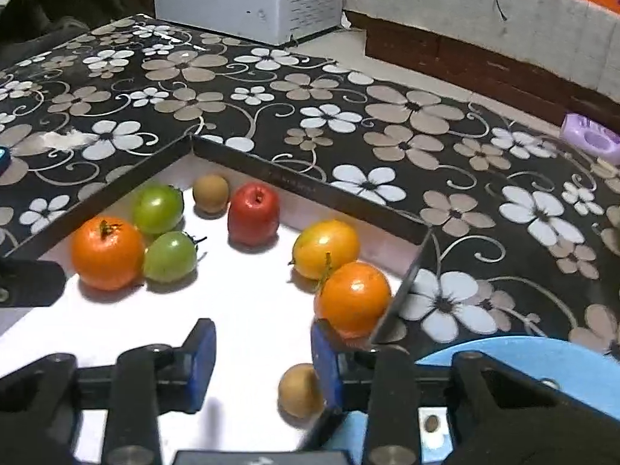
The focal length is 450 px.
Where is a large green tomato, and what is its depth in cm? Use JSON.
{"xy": [156, 212], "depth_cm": 26.6}
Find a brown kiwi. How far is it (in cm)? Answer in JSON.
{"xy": [210, 190], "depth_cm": 29.0}
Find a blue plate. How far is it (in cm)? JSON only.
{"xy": [585, 375], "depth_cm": 16.8}
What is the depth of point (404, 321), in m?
0.233
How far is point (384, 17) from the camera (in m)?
1.659
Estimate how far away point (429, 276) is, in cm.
25.9
